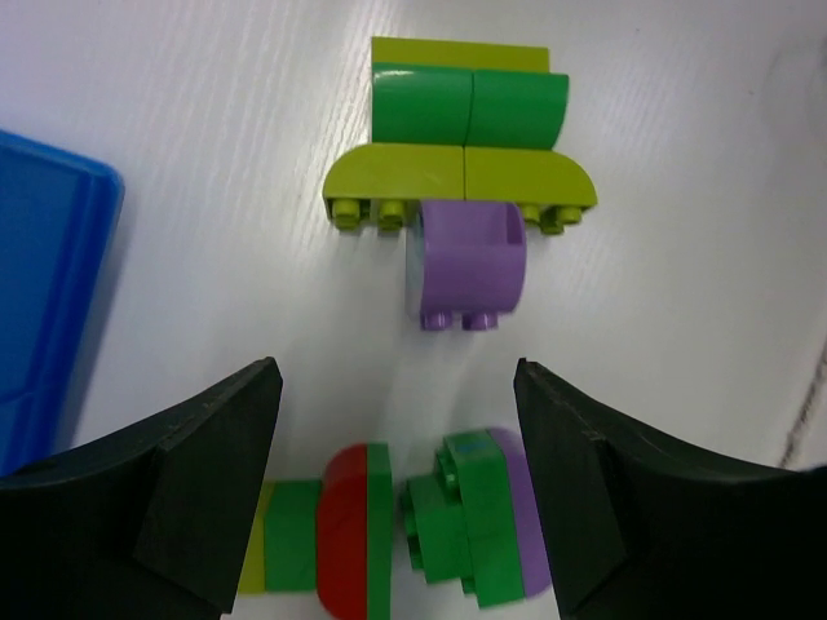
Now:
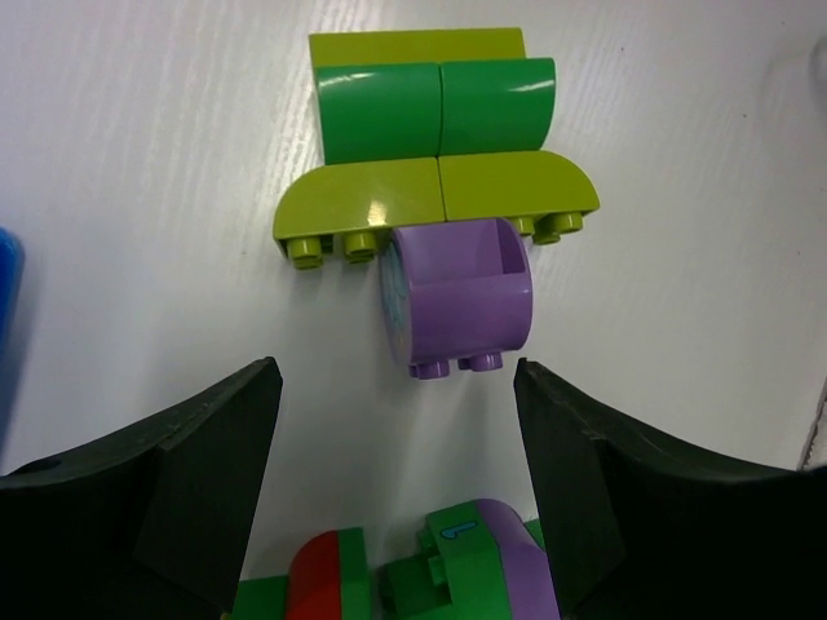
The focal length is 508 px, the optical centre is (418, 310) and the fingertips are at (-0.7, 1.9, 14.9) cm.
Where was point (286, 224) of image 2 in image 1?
[333, 185]
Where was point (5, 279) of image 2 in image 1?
[110, 207]
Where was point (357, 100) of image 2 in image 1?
[403, 92]
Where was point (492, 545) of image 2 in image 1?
[501, 461]
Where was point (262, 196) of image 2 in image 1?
[318, 157]
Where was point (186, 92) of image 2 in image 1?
[259, 58]
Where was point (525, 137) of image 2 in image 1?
[538, 138]
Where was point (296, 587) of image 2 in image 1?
[327, 489]
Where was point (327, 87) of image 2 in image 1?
[381, 78]
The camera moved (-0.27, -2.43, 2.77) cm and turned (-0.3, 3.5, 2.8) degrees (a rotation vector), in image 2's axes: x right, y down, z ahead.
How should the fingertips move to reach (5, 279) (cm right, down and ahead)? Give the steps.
Match in image 1: (110, 207)
Lens distortion: small
With the camera's turn undone = (110, 207) rotated by (0.3, -3.5, -2.8) degrees = (61, 217)
Disparity in y = 217 − 279 = -62 px
Pixels from centre = 217 − 310 = -93 px
Depth = (focal length × move down − pixels from centre × move ahead) ÷ disparity = (508 × (-2.43) − (-93) × 2.77) ÷ (-62) = (-1234.44 − (-257.61)) ÷ (-62) = -976.83 ÷ (-62) = 15.8 cm
Right of the camera = (x − centre x) × depth ÷ focal length = (5 − 418) × 15.8 ÷ 508 = -12.8 cm
Down from the camera = (y − centre y) × depth ÷ focal length = (279 − 310) × 15.8 ÷ 508 = -1.0 cm
From the fingertips = (right, down, depth) − fingertips = (-12.8, -1.0, 15.8) − (-0.7, 1.9, 14.9) = (-12.1, -2.9, 0.9) cm
Between the fingers? no
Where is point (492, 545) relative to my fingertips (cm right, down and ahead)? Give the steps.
Match in image 1: (501, 461)
Lens distortion: small
With the camera's turn undone = (501, 461) rotated by (0.3, -3.5, -2.8) degrees = (476, 453)
Disparity in y = 453 − 545 = -92 px
Pixels from centre = 453 − 310 = 143 px
Depth = (focal length × move down − pixels from centre × move ahead) ÷ disparity = (508 × (-2.43) − 143 × 2.77) ÷ (-92) = (-1234.44 − 396.11) ÷ (-92) = -1630.55 ÷ (-92) = 17.7 cm
Right of the camera = (x − centre x) × depth ÷ focal length = (492 − 418) × 17.7 ÷ 508 = 2.6 cm
Down from the camera = (y − centre y) × depth ÷ focal length = (545 − 310) × 17.7 ÷ 508 = 8.2 cm
From the fingertips = (right, down, depth) − fingertips = (2.6, 8.2, 17.7) − (-0.7, 1.9, 14.9) = (3.3, 6.3, 2.8) cm
Between the fingers? no
